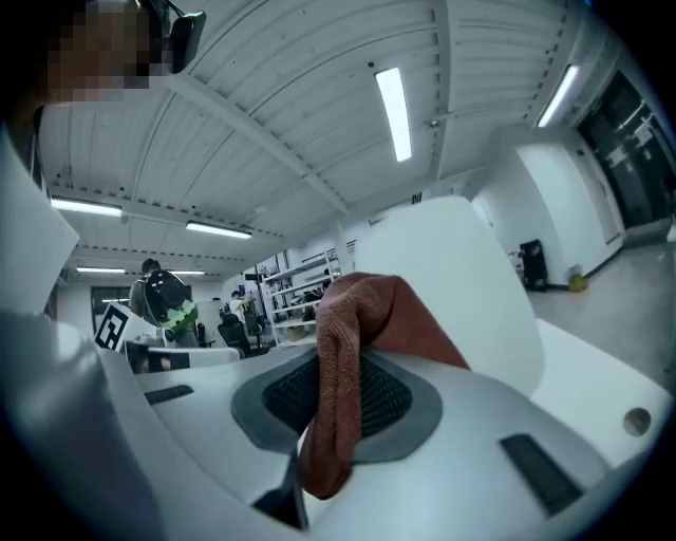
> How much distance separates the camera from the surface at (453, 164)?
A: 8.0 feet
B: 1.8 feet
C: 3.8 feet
A
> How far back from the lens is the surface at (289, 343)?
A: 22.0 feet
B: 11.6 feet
B
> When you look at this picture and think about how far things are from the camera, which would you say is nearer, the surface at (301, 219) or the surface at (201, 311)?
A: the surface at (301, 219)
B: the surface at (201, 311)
A
